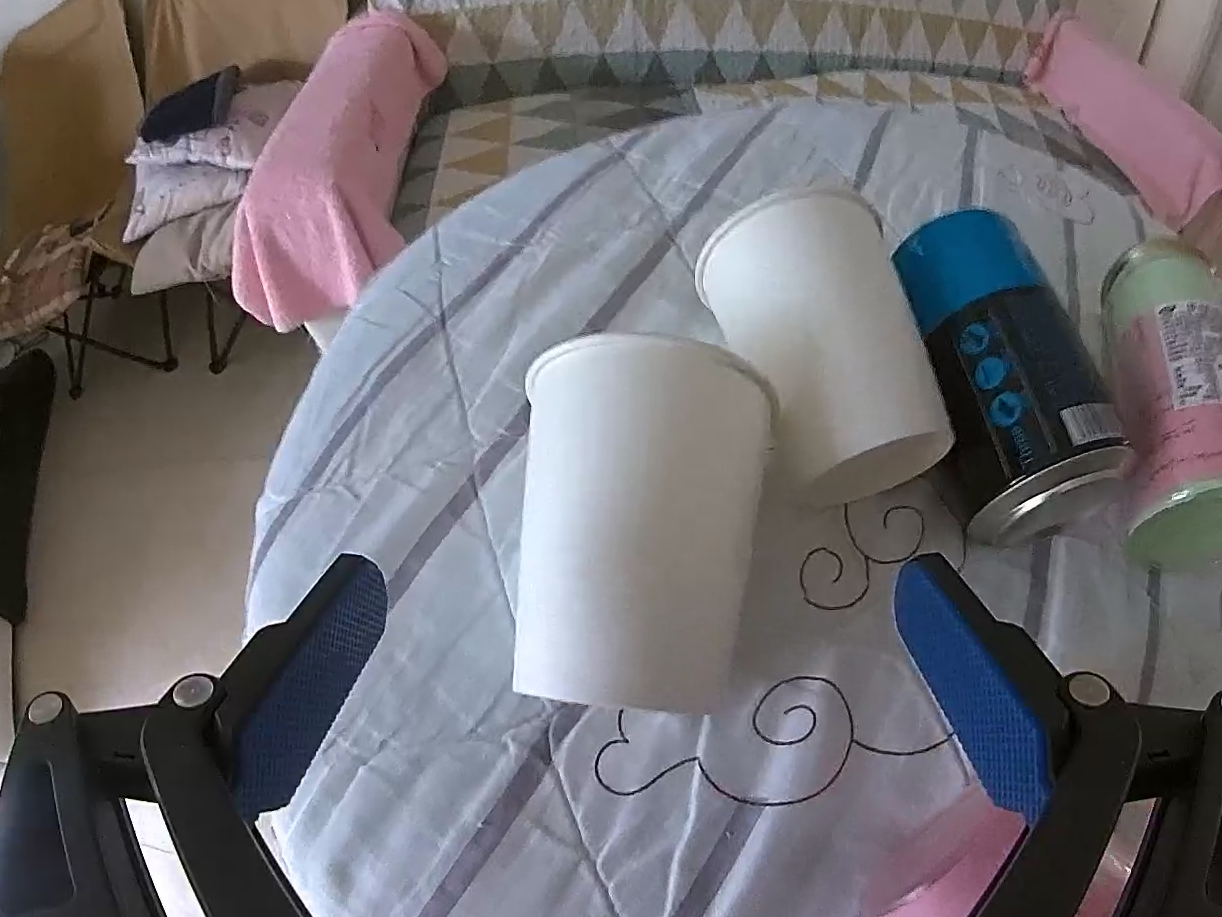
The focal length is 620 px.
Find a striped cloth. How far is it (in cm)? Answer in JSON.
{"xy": [497, 853], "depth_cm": 13.2}
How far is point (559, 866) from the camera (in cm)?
13.1
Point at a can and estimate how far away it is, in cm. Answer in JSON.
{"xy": [1041, 451], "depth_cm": 15.0}
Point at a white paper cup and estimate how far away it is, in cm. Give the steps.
Location: (647, 433)
Edge pixels: (523, 512), (753, 531)
Apparent size = sqrt((753 - 523)^2 + (531 - 512)^2) = 231 px
True size: about 5.8 cm
Distance = focal length * true size / apparent size = 620 * 5.8 / 231 = 15.6 cm
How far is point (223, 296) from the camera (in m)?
1.149
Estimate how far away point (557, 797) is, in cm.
14.4
